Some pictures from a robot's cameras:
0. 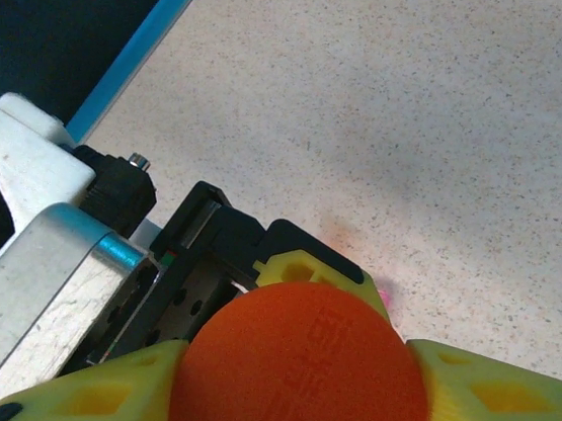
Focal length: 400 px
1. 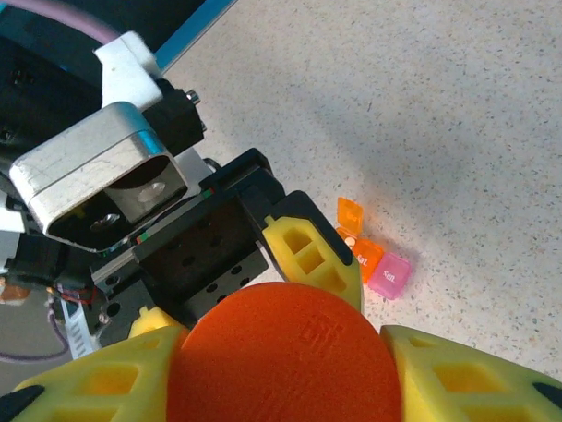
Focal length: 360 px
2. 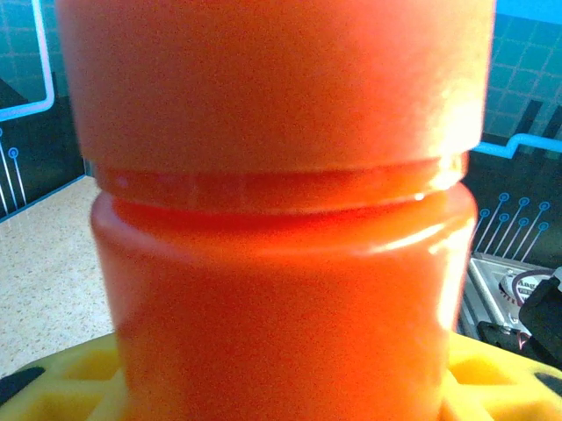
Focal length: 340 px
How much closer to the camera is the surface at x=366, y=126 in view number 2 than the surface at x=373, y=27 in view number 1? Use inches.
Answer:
17 inches
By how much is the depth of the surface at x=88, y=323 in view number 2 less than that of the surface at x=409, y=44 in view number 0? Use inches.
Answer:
3 inches
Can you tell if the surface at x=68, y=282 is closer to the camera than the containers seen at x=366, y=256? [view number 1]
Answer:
no
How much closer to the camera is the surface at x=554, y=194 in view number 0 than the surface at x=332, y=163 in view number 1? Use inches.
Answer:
3 inches
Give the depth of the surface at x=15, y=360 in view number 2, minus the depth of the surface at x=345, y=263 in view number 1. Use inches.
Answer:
8 inches
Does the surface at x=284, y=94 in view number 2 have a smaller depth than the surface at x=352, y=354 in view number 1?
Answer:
yes
